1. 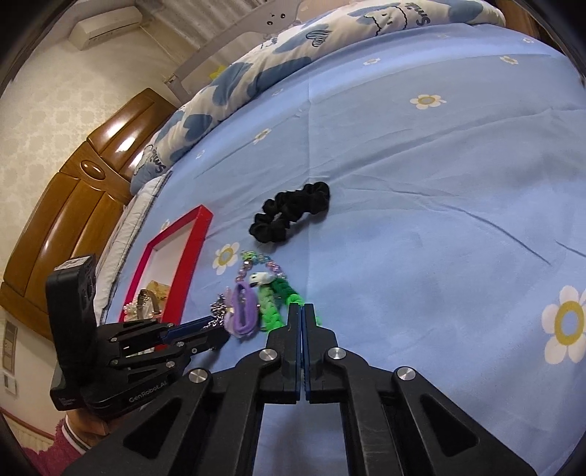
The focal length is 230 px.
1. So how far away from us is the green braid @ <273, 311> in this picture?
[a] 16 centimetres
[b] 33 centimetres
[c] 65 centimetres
a
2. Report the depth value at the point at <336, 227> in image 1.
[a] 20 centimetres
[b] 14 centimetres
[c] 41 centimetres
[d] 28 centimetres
a
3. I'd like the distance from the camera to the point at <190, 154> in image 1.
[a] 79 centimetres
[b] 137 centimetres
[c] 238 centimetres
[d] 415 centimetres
a
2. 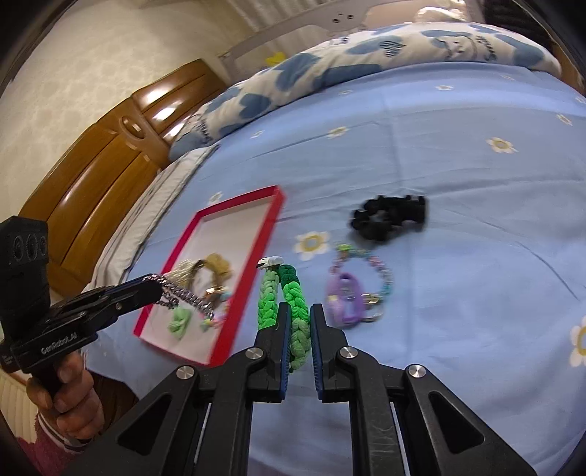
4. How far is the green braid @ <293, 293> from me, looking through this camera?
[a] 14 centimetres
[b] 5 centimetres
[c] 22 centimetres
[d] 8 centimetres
a
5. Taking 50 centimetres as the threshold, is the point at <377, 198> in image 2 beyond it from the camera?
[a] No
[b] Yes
a
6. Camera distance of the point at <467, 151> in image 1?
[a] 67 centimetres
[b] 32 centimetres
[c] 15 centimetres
c
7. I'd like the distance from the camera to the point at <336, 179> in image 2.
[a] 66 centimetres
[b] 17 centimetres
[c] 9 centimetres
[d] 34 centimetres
d
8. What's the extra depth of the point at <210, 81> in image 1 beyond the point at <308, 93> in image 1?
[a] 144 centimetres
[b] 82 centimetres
b
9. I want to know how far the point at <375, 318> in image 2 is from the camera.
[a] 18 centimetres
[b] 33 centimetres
a
